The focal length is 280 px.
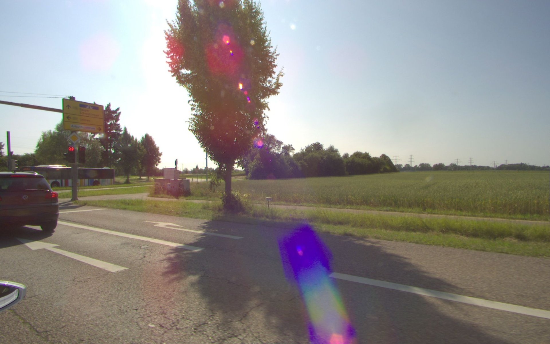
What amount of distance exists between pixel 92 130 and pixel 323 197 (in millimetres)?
16786

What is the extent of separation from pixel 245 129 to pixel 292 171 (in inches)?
1721

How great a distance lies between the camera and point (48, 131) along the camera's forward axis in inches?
1924

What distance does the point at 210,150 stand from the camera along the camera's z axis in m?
12.9

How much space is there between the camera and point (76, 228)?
8.46m

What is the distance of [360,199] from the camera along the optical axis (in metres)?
15.5

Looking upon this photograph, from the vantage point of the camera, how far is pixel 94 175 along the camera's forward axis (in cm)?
4285

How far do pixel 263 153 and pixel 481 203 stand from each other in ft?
136

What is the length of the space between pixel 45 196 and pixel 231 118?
21.4ft

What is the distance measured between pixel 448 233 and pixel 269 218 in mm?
6284

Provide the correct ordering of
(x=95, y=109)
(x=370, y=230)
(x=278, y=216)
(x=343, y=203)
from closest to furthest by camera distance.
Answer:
(x=370, y=230) → (x=278, y=216) → (x=343, y=203) → (x=95, y=109)

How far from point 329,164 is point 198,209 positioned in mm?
53640

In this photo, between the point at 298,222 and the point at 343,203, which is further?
the point at 343,203

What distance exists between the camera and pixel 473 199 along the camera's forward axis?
12.9 metres

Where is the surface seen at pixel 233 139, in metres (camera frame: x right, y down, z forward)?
(-1.84, -1.59, 12.39)

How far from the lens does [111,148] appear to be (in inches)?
2562

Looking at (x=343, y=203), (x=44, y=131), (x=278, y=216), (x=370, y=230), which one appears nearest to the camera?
(x=370, y=230)

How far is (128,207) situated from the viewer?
46.1ft

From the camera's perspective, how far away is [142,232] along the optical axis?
7.96 m

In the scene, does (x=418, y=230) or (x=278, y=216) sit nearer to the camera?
(x=418, y=230)

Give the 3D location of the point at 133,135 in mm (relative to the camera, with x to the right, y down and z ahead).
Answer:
(-33016, -9422, 65685)

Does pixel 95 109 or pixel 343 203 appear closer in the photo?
pixel 343 203

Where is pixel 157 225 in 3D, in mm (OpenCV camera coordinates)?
(-3841, 1512, 9155)
